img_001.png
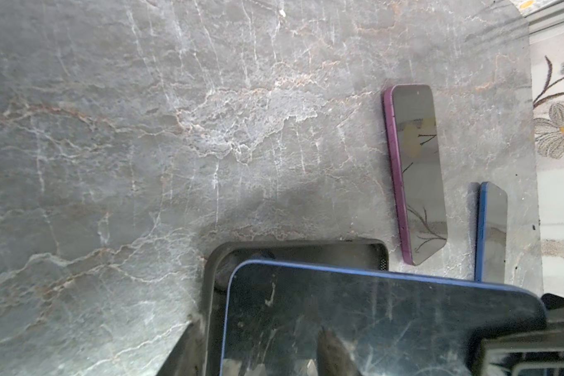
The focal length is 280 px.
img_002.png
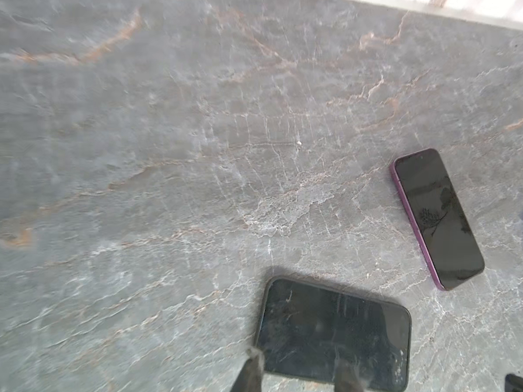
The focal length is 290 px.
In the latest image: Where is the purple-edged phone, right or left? right
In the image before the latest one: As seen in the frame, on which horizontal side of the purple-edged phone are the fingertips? left
